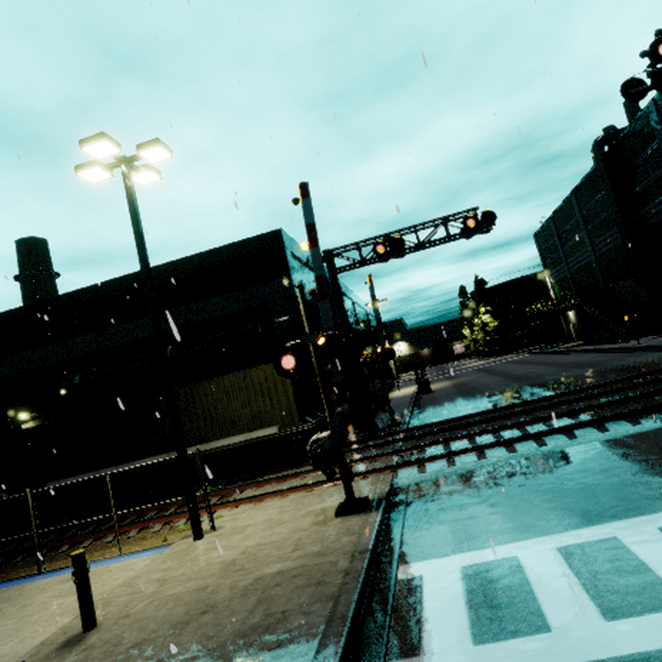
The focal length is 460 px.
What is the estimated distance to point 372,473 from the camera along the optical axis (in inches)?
509

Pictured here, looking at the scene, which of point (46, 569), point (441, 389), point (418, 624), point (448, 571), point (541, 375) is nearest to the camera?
point (418, 624)

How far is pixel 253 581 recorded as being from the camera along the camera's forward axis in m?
7.77

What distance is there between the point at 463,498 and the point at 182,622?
575 cm

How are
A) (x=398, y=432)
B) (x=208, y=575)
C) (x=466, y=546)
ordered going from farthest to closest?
1. (x=398, y=432)
2. (x=208, y=575)
3. (x=466, y=546)

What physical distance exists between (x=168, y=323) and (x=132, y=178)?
13.1 meters

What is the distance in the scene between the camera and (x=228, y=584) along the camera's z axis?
7962mm

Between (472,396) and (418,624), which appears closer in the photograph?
(418,624)

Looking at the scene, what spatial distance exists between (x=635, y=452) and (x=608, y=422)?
7.56ft

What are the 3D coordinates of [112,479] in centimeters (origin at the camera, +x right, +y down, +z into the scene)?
(-867, 593, 1916)

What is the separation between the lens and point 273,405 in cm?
1808

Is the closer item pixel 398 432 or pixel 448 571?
pixel 448 571

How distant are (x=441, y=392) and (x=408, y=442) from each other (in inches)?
846

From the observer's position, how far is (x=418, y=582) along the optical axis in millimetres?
6679

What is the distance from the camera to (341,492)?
12063 mm

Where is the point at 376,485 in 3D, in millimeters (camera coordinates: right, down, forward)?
(1200, 3935, 11781)

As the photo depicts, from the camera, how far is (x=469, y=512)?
8.84 metres

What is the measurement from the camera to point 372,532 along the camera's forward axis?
8.38 meters

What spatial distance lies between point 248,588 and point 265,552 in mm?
1495

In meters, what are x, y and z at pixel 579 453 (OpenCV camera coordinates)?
(5.90, 2.91, 10.57)

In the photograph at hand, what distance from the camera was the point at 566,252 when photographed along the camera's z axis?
49.2 meters

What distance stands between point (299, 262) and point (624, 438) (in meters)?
19.3

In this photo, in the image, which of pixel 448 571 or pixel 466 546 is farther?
pixel 466 546
